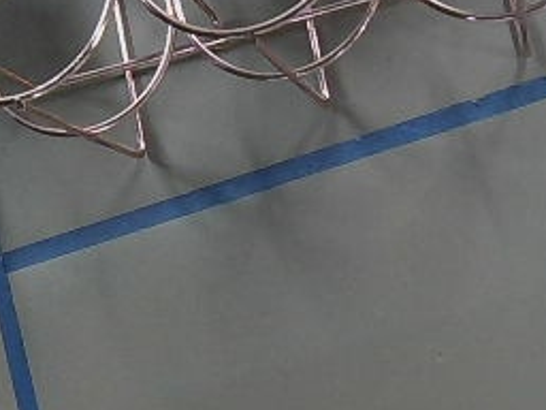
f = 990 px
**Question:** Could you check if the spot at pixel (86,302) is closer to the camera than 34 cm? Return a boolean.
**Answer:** false

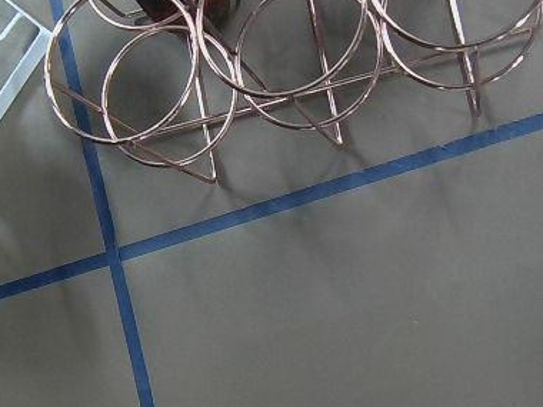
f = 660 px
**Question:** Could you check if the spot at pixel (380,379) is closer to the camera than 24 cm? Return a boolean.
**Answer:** false

